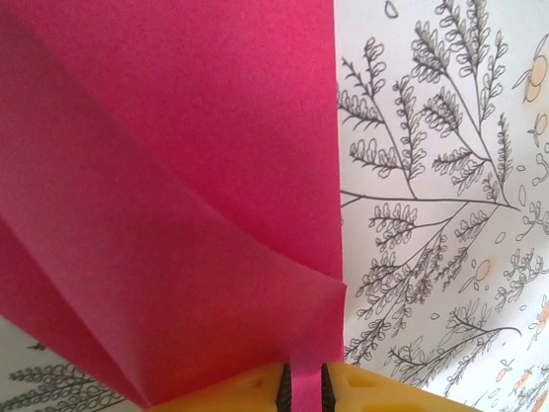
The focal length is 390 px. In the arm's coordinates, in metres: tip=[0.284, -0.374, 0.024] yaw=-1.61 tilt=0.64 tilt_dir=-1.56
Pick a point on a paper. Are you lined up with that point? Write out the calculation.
Paper: pixel (179, 198)
Where the gripper would land if it went straight down: (294, 366)
Gap right in the picture ≈ -0.023 m
Gap up in the picture ≈ 0.049 m
Picture right, in the arm's axes = (cos(yaw), sin(yaw)) = (cos(-1.61), sin(-1.61)) = (-0.039, -0.999)
Picture up, in the arm's axes = (-sin(yaw), cos(yaw)) = (0.999, -0.039)
Move = gap right × picture right + gap up × picture up = -0.023 × (-0.039, -0.999) + 0.049 × (0.999, -0.039) = (0.050, 0.021) m
Target = tip + move = (0.284, -0.374) + (0.050, 0.021) = (0.334, -0.353) m
Length of the move = √(0.050² + 0.021²) = 0.054 m
Lined up (within 0.02 m)? 0.054 ≥ 0.02, so no
